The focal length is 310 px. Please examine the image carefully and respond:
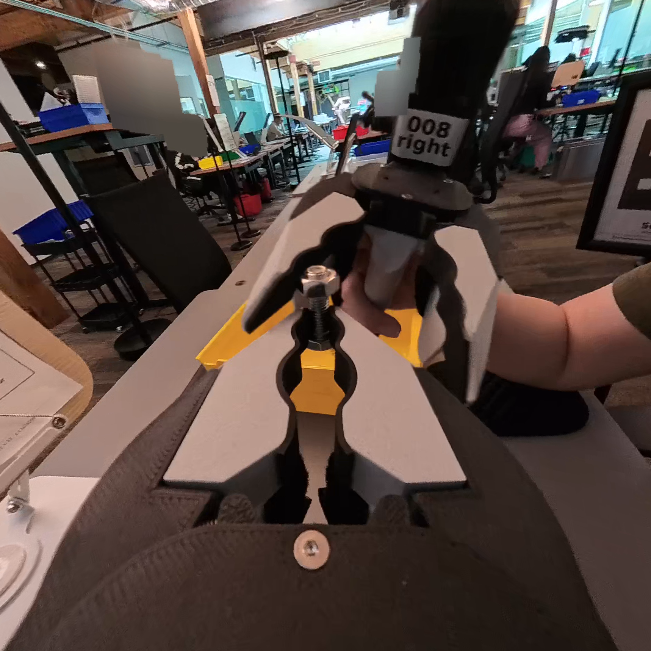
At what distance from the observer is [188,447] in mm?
70

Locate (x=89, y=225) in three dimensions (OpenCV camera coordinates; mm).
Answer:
(-1605, -673, 2077)

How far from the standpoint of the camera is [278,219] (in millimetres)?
1536

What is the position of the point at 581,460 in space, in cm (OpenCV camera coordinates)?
(27.4, 14.6, 32.7)

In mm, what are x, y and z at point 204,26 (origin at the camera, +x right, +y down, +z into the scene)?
(-1952, -4785, 5080)

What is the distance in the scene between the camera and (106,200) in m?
0.826

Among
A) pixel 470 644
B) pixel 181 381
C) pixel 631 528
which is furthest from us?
pixel 181 381

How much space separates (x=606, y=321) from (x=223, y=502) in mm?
392

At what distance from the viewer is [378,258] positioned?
20.7cm

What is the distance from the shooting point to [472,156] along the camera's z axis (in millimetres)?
1893

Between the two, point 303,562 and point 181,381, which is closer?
point 303,562

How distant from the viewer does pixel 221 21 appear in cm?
501.0

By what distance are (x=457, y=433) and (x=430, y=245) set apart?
4.31 inches

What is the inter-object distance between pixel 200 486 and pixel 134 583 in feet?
0.061

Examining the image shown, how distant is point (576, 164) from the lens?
3.479m

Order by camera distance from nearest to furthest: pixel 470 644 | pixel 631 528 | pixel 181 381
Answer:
pixel 470 644
pixel 631 528
pixel 181 381

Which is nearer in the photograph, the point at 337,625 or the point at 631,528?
the point at 337,625

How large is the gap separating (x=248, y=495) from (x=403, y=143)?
20.8 cm

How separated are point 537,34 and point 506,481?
25.156 ft

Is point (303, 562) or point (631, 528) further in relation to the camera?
point (631, 528)

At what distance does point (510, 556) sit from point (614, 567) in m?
0.330

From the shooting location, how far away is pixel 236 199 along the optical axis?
14.725 feet

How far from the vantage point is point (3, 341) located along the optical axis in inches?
11.40
